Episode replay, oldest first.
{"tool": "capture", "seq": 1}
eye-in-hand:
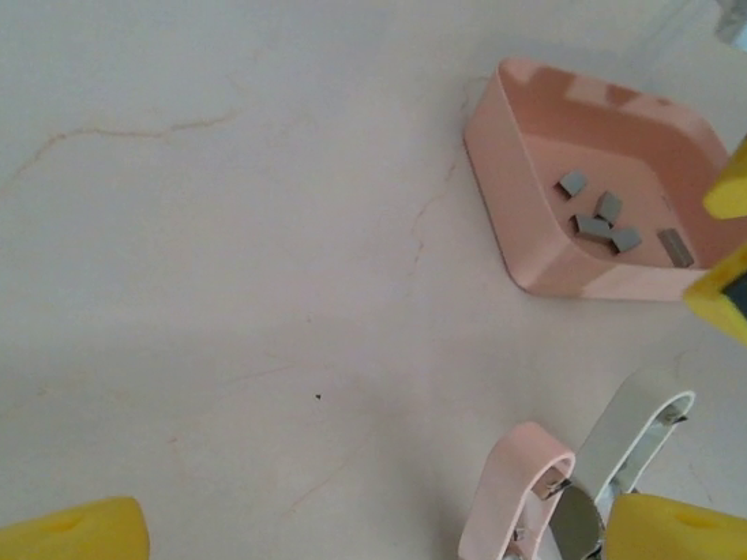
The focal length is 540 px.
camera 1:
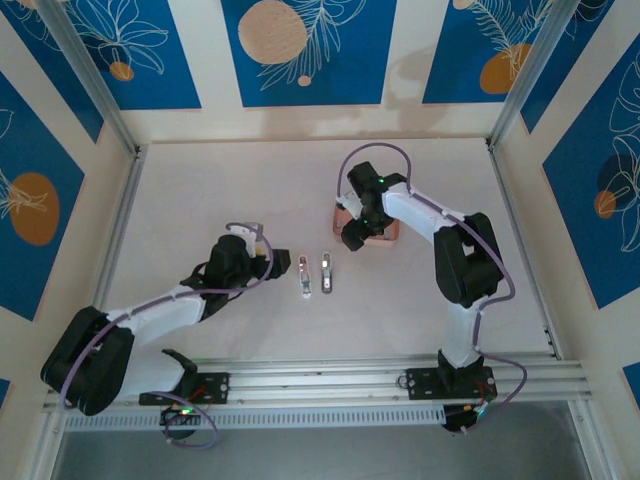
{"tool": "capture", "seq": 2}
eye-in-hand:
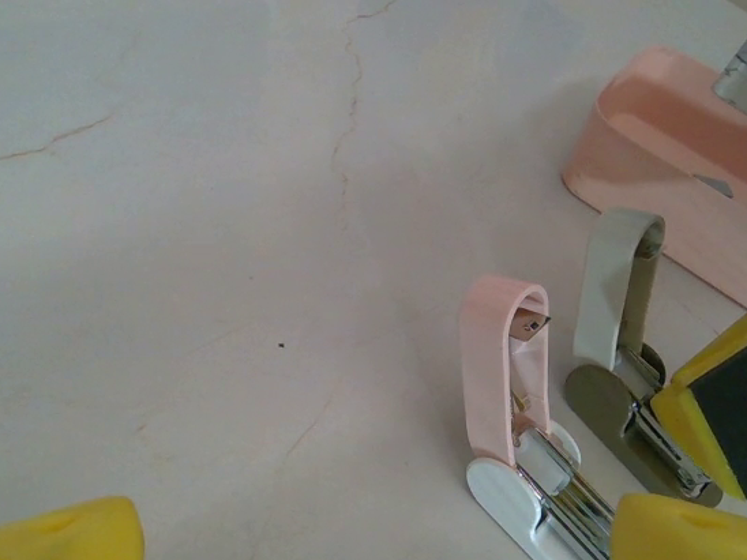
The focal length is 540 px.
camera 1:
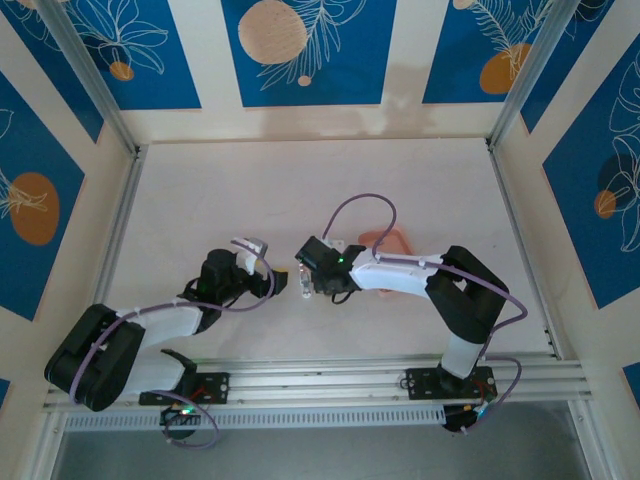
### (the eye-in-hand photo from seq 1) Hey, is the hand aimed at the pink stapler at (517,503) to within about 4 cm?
No

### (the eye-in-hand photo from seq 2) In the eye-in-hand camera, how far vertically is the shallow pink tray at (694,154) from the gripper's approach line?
2.2 cm up

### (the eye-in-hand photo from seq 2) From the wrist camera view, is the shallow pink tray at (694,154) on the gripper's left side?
No

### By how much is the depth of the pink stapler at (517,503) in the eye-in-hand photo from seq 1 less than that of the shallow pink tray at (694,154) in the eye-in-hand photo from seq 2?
19.2 cm

